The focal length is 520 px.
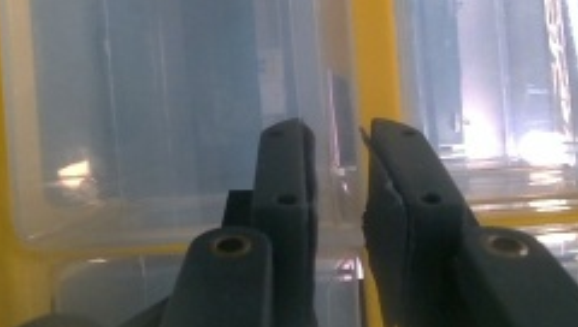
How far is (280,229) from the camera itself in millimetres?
78

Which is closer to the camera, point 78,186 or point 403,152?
point 403,152

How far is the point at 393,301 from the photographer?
8.4cm

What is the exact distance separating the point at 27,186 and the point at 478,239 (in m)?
0.10

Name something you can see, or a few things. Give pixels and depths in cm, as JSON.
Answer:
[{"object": "yellow divider", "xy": [360, 25], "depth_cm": 10.8}]

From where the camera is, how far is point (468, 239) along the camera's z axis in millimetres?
73

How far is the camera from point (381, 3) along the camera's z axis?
113mm

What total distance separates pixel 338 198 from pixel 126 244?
46 millimetres

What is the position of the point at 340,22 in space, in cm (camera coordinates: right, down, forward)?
(1.0, -2.8, 10.1)

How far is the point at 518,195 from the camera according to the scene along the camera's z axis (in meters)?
0.12

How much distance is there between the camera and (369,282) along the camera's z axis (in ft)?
0.35

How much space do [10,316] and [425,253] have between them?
0.09m

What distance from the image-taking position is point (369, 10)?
11.2 cm

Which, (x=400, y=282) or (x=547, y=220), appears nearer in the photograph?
(x=400, y=282)

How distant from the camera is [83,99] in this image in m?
0.12

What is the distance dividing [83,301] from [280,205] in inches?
2.49

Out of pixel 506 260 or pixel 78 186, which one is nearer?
pixel 506 260

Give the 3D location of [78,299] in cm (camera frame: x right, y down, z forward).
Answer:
(-4.6, 3.0, 11.7)
